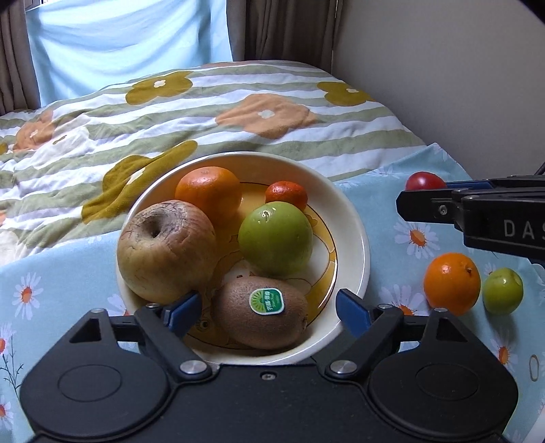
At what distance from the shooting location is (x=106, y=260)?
206 millimetres

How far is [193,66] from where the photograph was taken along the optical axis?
1.141 meters

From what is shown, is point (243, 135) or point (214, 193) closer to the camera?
point (214, 193)

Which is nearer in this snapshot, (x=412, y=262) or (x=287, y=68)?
(x=412, y=262)

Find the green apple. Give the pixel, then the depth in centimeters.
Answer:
(275, 239), 17.2 centimeters

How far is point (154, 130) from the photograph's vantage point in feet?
2.077

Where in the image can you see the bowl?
[356,235]

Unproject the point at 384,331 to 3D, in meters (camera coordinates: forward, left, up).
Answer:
(0.080, -0.041, -0.034)

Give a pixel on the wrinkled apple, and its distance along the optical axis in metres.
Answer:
(167, 250), 0.142 metres

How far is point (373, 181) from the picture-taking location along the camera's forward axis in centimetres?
29.2

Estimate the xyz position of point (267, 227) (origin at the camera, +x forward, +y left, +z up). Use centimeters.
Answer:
(17.3, 0.1, 0.6)

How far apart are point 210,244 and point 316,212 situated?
0.117 metres

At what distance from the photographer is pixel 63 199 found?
1.585 ft

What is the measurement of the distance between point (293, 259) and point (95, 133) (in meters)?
0.798

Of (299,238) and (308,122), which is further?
(308,122)

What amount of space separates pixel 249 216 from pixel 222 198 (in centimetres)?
3.6

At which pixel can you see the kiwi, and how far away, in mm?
(261,312), 149 mm

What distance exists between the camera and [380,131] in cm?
64.6

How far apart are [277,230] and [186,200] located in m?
0.079

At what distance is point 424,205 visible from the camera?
11.7cm

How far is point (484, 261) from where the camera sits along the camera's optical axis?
23.4 cm
